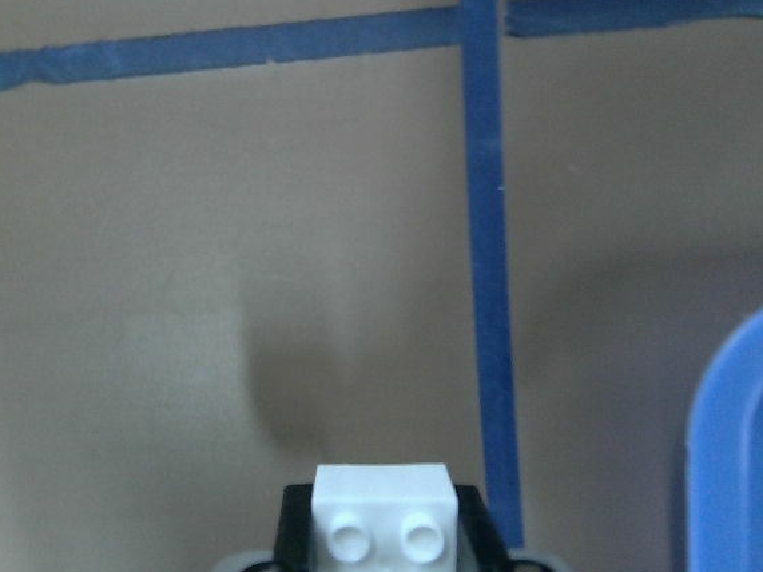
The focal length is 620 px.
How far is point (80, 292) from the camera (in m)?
0.183
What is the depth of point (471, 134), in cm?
17.4
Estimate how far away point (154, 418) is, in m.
0.187
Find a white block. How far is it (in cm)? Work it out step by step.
Location: (384, 544)
Endpoints: (313, 537), (456, 537)
Size in pixels = 456 − 313 = 143 px
Physical size ≈ 3.1 cm
Depth = focal length × physical size ÷ size in pixels = 620 × 3.1 ÷ 143 = 13.4 cm
